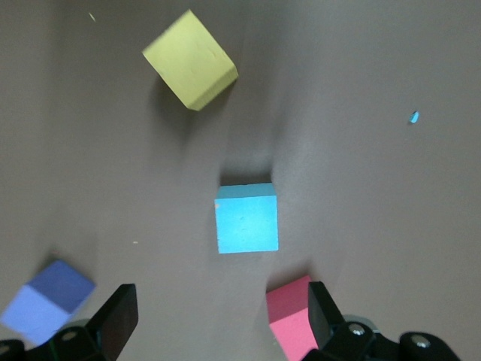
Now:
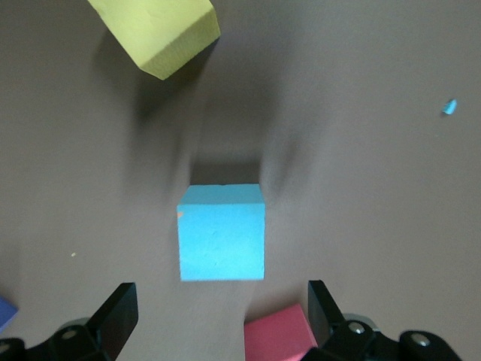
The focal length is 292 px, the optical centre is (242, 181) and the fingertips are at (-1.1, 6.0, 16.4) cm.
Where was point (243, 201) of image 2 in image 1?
[260, 195]
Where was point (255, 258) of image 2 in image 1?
[271, 235]
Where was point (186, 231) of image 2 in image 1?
[221, 217]
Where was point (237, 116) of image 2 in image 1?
[253, 133]
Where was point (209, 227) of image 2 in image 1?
[238, 214]
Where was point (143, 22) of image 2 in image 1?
[188, 78]
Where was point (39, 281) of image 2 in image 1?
[110, 264]
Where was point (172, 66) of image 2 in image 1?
[206, 102]
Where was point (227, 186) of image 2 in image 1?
[248, 185]
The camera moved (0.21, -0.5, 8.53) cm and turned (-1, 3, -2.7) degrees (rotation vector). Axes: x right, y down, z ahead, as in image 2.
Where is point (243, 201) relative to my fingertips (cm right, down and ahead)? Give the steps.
Same point in image 1: (260, 195)
Lens distortion: small
With the camera's turn undone = (260, 195) rotated by (1, -3, 2.7) degrees = (244, 190)
Parallax in y = 190 - 201 = -11 px
Pixels from centre = 190 - 181 = 9 px
Depth = (focal length · move down - pixels from centre · move ahead) / parallax = (292 · (-0.5) - 9 · 8.53) / (-11) = (-146 - 76.77) / (-11) = -222.77 / (-11) = 20.3 cm
Right of the camera = (x - centre x) · depth / focal length = (243 - 242) · 20.3 / 292 = 0.1 cm
Down from the camera = (y - centre y) · depth / focal length = (201 - 181) · 20.3 / 292 = 1.4 cm
From the fingertips = (right, down, depth) - fingertips = (0.1, 1.4, 20.3) - (-1.1, 6.0, 16.4) = (1.2, -4.6, 3.9) cm
Would the fingertips close on that exact spot? no
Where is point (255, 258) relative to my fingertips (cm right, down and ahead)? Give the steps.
Same point in image 1: (271, 235)
Lens distortion: small
With the camera's turn undone = (271, 235) rotated by (1, -3, 2.7) degrees = (253, 230)
Parallax in y = 230 - 258 = -28 px
Pixels from centre = 230 - 181 = 49 px
Depth = (focal length · move down - pixels from centre · move ahead) / parallax = (292 · (-0.5) - 49 · 8.53) / (-28) = (-146 - 417.97) / (-28) = -563.97 / (-28) = 20.1 cm
Right of the camera = (x - centre x) · depth / focal length = (255 - 242) · 20.1 / 292 = 0.9 cm
Down from the camera = (y - centre y) · depth / focal length = (258 - 181) · 20.1 / 292 = 5.3 cm
From the fingertips = (right, down, depth) - fingertips = (0.9, 5.3, 20.1) - (-1.1, 6.0, 16.4) = (2.0, -0.7, 3.7) cm
Would the fingertips close on that exact spot? no
